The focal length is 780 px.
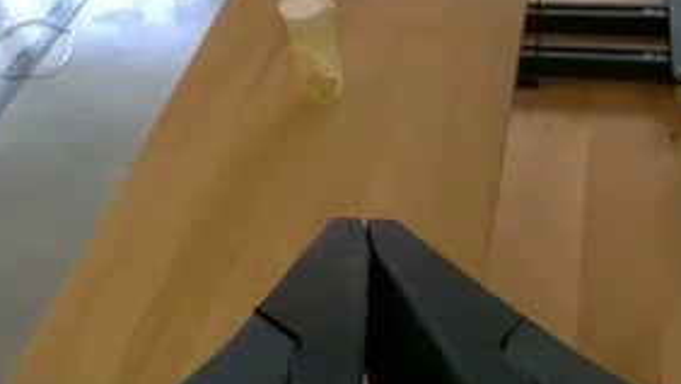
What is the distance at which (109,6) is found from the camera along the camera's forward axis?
2527 millimetres

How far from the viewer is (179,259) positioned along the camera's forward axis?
15.11 inches

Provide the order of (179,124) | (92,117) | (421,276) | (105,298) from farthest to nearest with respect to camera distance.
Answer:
1. (92,117)
2. (179,124)
3. (105,298)
4. (421,276)

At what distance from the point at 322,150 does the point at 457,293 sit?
1.114 feet

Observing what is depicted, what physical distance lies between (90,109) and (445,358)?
7.279 feet

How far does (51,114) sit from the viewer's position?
217.0 centimetres

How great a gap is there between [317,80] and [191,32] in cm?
200.8

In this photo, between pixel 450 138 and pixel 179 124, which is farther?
pixel 179 124

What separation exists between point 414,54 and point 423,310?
0.394 m

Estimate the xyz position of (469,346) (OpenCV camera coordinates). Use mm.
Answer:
(11, 13, 71)

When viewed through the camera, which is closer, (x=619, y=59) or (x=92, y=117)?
(x=619, y=59)

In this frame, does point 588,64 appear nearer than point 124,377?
No

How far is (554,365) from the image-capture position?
2.67 inches

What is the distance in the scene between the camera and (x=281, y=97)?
454 millimetres

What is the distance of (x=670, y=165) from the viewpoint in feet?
1.850

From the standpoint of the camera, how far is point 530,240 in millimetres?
541

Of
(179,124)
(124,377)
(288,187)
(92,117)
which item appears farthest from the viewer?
(92,117)

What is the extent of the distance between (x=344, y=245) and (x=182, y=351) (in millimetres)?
271

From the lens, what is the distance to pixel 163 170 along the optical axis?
0.427 meters

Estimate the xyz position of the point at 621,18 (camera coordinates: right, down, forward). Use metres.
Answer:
(0.232, -0.145, 0.651)

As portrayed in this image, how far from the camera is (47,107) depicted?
2.192 meters

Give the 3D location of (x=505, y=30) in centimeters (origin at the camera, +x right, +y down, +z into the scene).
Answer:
(9.7, -9.6, 46.2)

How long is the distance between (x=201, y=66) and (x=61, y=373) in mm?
213
